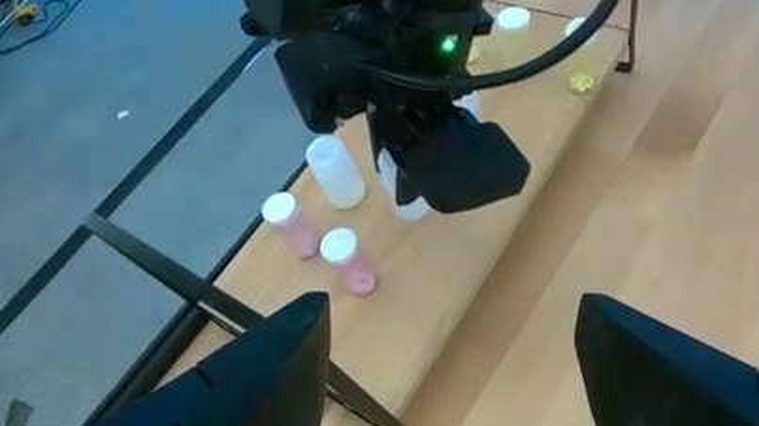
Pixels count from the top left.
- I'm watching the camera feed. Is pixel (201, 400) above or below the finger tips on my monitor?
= below
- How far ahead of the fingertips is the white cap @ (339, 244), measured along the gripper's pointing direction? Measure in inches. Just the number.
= 11.9
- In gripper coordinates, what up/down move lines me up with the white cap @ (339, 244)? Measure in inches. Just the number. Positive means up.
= -4.1
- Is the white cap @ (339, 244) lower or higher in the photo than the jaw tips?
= higher
